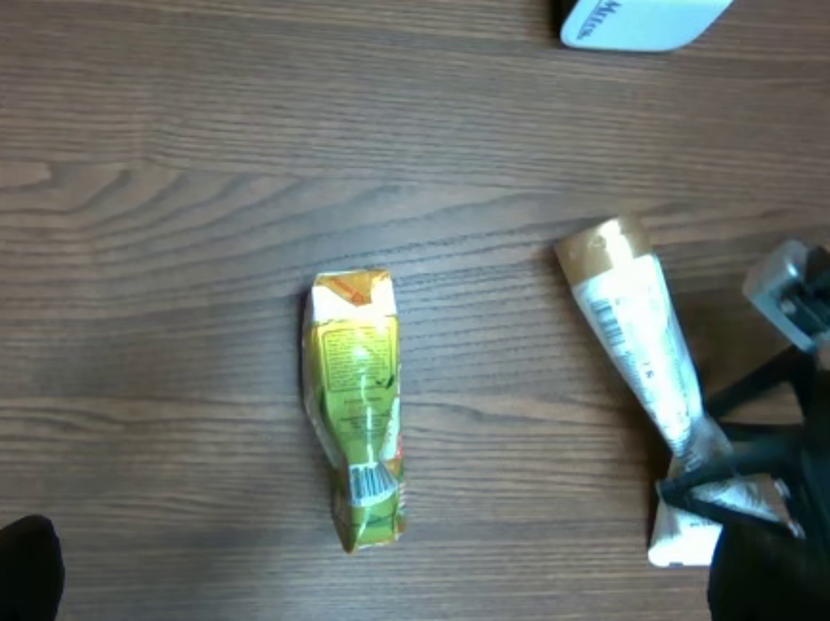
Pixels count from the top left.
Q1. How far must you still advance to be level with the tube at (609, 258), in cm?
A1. about 24.0 cm

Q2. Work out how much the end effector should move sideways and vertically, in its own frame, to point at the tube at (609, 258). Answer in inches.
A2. right 4.7 in; down 1.4 in

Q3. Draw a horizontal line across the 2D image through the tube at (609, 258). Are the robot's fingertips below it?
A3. yes

